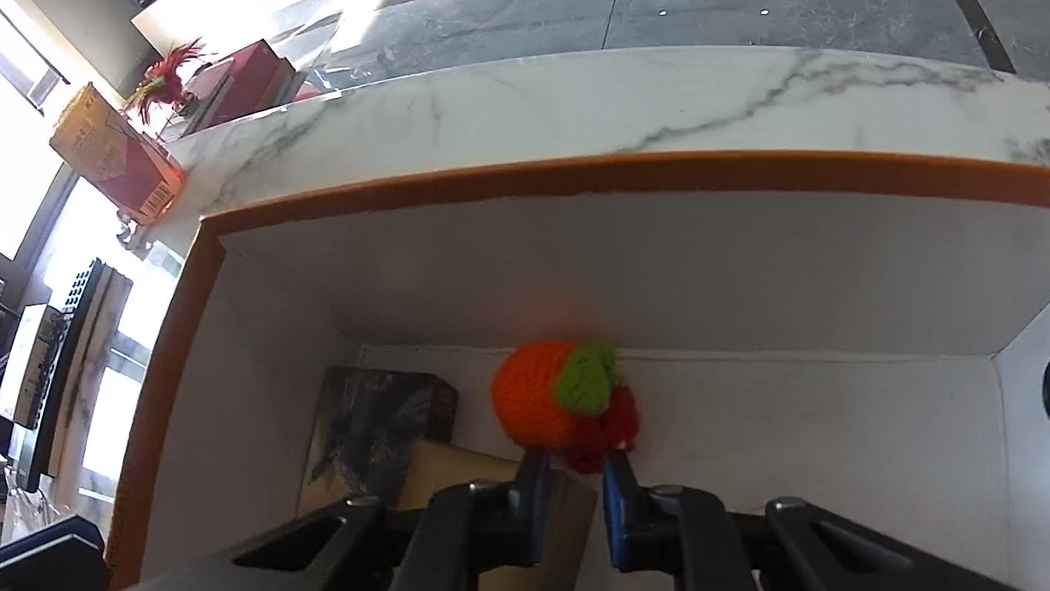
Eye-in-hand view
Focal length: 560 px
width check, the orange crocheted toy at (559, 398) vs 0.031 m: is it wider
yes
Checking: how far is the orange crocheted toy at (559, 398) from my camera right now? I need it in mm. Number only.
178
